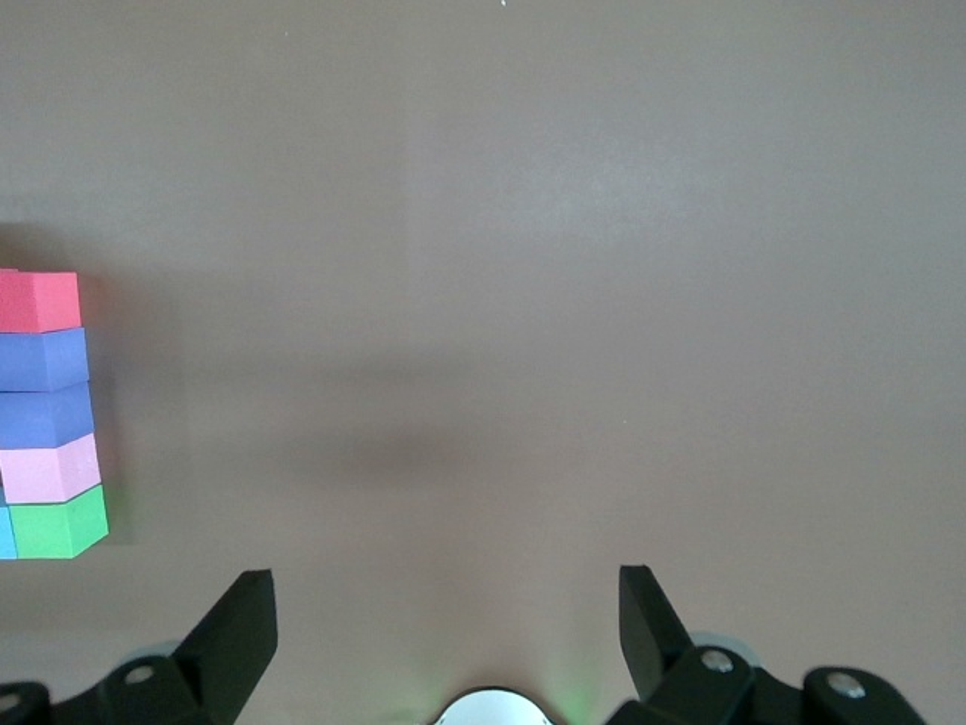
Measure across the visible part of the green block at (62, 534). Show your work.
Actual size ≈ 6.0 cm
Edge pixels: (56, 504), (68, 557)
Size in pixels = √((68 - 56)² + (557 - 504)²) = 54 px
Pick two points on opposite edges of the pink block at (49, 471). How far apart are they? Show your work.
Actual size ≈ 5.8 cm
Edge pixels: (45, 448), (55, 502)
Size in pixels = √((55 - 45)² + (502 - 448)²) = 55 px
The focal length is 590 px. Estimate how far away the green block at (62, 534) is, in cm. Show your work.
Depth = focal length × actual size / size in pixels = 590 × 6.0 / 54 = 65.6 cm
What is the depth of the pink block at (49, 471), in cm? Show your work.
Depth = focal length × actual size / size in pixels = 590 × 5.8 / 55 = 62.2 cm
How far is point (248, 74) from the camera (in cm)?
59.4
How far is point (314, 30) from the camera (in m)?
0.586
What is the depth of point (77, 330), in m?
0.629
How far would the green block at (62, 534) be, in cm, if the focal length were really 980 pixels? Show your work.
Depth = focal length × actual size / size in pixels = 980 × 6.0 / 54 = 108.9 cm
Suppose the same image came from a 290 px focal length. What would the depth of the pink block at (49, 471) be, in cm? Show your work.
Depth = focal length × actual size / size in pixels = 290 × 5.8 / 55 = 30.6 cm
